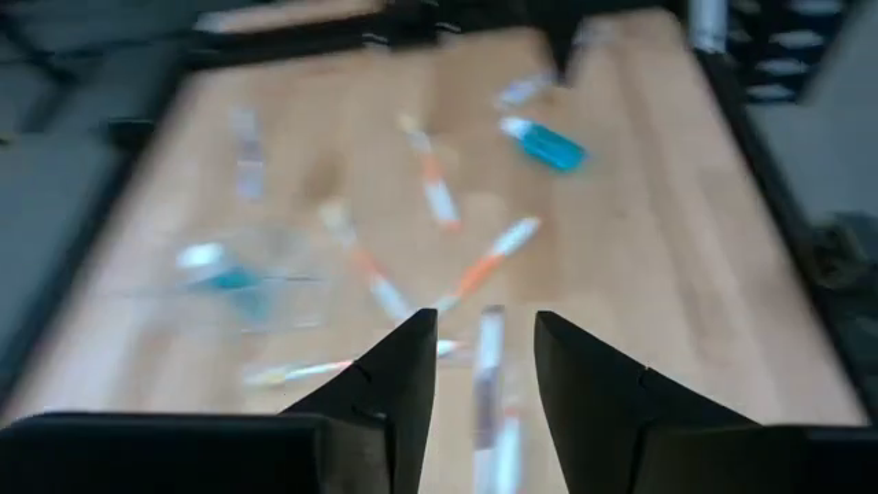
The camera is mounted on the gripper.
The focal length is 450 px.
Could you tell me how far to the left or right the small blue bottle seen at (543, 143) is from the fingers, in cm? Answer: 9.9 centimeters to the right
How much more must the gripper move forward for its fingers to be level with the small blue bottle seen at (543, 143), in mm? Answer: about 403 millimeters
